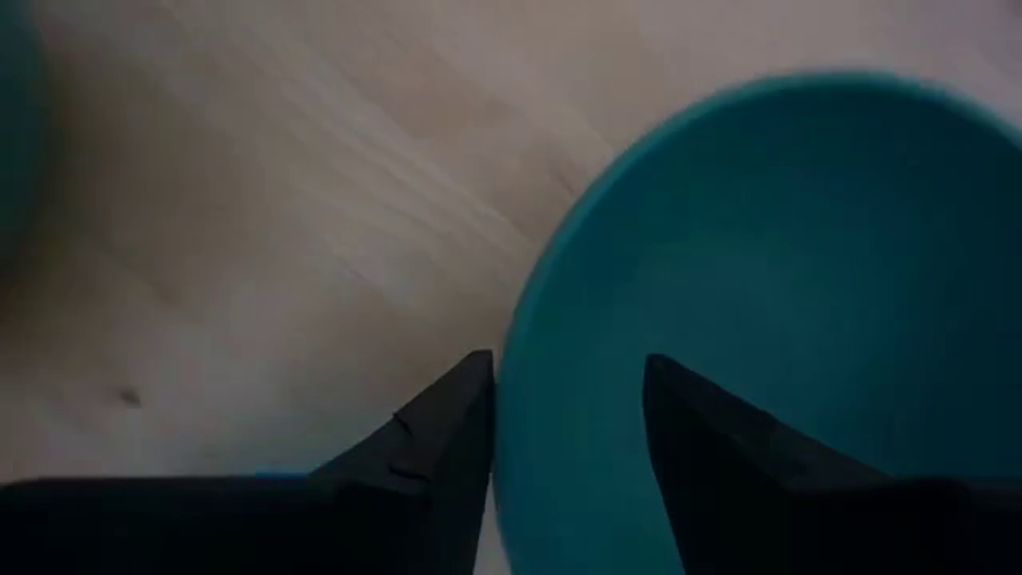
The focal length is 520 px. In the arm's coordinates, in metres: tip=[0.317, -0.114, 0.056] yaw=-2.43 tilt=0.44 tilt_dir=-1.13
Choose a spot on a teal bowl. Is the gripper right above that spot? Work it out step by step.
Teal bowl: at (23, 82)
Going straight down, the gripper lands at: (525, 357)
Gap right in the image ~ -0.141 m
Gap up in the image ~ 0.077 m
Image right, in the arm's axes = (cos(yaw), sin(yaw)) = (cos(-2.43), sin(-2.43)) = (-0.757, -0.653)
Image up, in the arm's axes = (-sin(yaw), cos(yaw)) = (0.653, -0.757)
Move = gap right * image right + gap up * image up = -0.141 * (-0.757, -0.653) + 0.077 * (0.653, -0.757) = (0.157, 0.034) m
Goal = tip + move = (0.317, -0.114) + (0.157, 0.034) = (0.474, -0.080) m
Length of the move = sqrt(0.157**2 + 0.034**2) = 0.161 m
Lined up (within 0.02 m)? 0.161 >= 0.02, so no
